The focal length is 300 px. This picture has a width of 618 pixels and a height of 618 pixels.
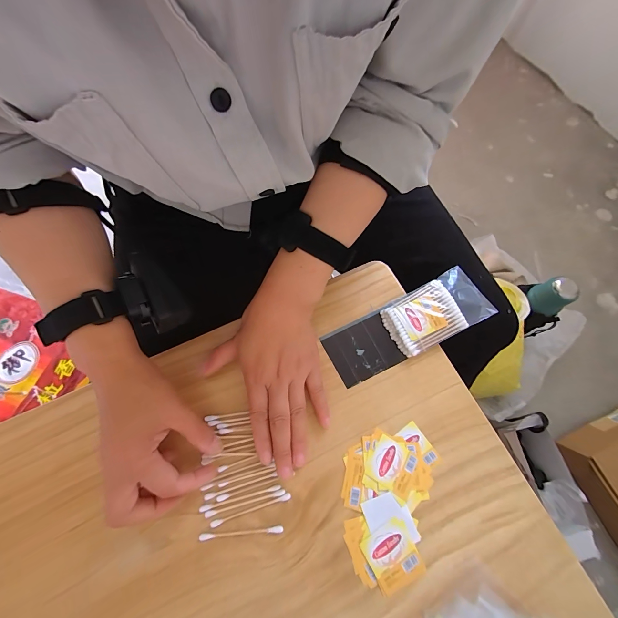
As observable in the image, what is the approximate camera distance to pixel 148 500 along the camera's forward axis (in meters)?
0.237

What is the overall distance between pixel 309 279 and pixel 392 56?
0.164 metres

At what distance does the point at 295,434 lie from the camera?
0.899 feet

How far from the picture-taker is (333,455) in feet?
0.924

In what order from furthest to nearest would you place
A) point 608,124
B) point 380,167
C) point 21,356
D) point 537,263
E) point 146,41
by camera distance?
1. point 608,124
2. point 537,263
3. point 21,356
4. point 380,167
5. point 146,41

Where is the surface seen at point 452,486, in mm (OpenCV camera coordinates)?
(133, 164, 274)

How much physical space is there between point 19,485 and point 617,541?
1.177 metres

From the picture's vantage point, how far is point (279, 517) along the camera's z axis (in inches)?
10.36

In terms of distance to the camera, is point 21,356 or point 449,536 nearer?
point 449,536

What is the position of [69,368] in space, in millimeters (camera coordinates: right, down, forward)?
(-665, 166, 823)

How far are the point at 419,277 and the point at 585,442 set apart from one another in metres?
1.140

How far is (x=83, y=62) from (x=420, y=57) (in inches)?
7.48

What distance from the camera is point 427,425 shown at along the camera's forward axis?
0.291 meters

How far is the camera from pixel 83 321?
229mm

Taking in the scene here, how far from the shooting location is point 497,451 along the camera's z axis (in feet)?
0.937

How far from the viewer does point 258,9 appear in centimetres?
14.4

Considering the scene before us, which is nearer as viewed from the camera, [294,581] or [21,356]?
[294,581]

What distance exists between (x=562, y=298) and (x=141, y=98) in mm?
834

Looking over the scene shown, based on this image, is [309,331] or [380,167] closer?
[380,167]

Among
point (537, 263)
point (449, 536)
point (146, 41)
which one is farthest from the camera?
point (537, 263)

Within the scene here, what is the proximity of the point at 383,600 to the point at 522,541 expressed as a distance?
134mm

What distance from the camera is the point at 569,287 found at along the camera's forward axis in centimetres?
66.1

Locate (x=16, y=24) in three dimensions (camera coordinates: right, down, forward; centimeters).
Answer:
(-11.7, -11.4, 11.9)
